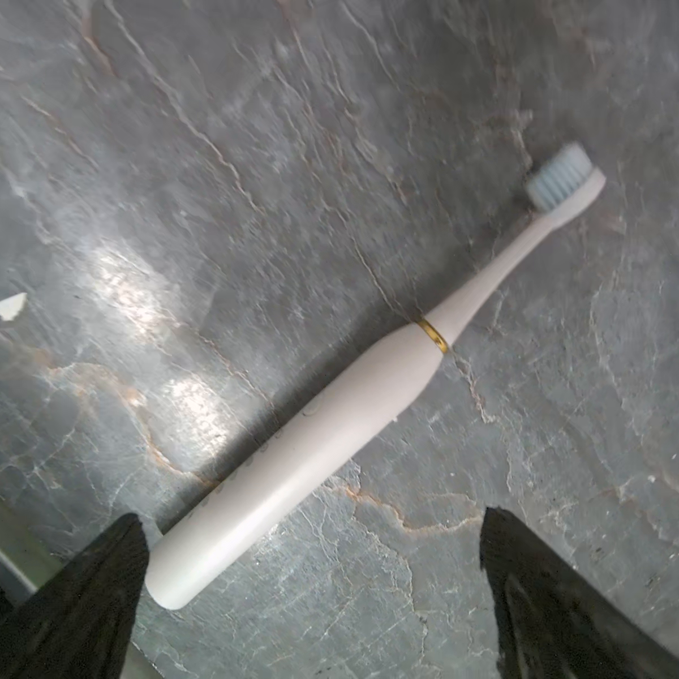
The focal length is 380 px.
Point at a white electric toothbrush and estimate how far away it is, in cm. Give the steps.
Location: (379, 385)
Edge pixels: (154, 599), (596, 168)
Apparent size = √((596 − 154)² + (599 − 168)²) = 617 px
True size ≈ 20.9 cm
Distance from the camera = focal length × true size / apparent size = 380 × 20.9 / 617 = 12.9 cm
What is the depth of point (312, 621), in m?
0.185
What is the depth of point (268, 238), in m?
0.130
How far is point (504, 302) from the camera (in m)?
0.149
